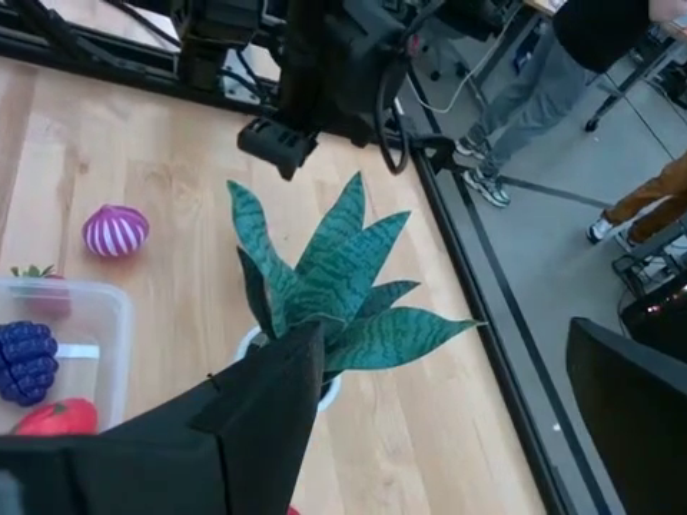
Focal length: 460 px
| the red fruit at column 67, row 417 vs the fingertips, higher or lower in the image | lower |
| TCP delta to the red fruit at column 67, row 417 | left by 10 inches, then down by 7 inches, then forward by 7 inches |
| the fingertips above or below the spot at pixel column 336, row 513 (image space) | above |
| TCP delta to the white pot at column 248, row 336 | left by 6 inches, then down by 6 inches, then forward by 11 inches |
